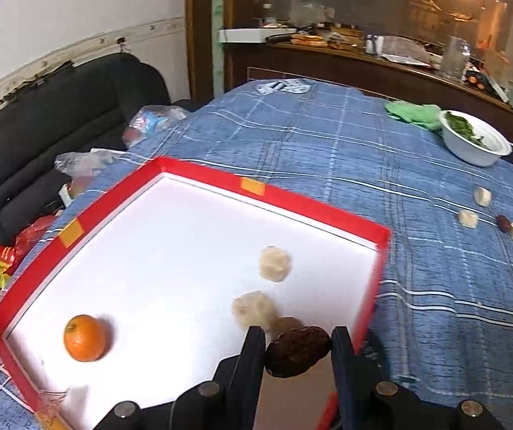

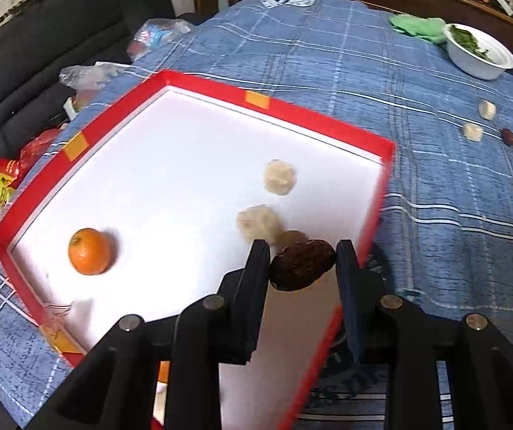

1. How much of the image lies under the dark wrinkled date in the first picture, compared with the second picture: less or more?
less
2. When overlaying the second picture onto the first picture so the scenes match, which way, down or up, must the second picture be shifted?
down
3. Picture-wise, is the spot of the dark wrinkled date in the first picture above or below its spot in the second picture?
below
